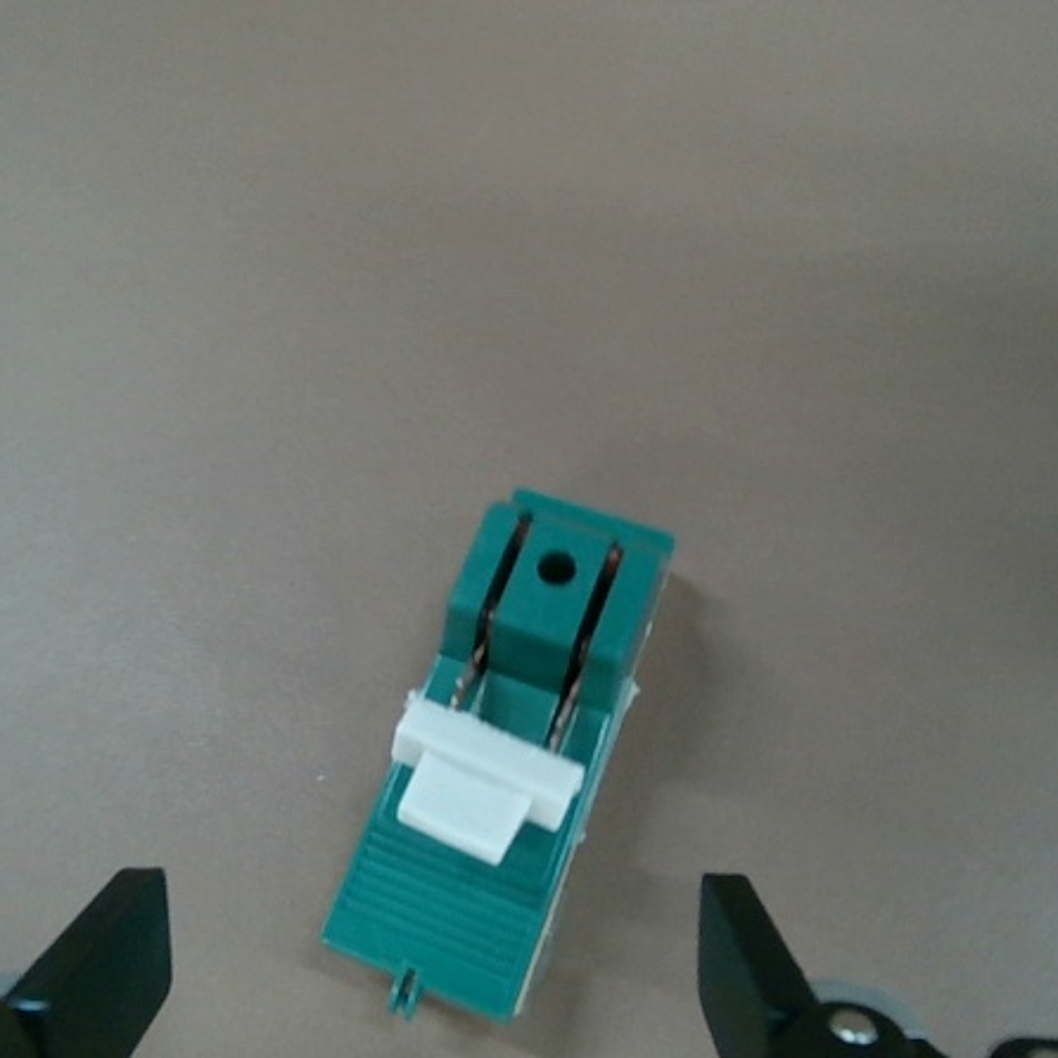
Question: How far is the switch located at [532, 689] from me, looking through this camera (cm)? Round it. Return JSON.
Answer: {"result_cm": 21}

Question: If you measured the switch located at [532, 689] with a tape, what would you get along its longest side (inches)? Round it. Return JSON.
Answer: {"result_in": 5}

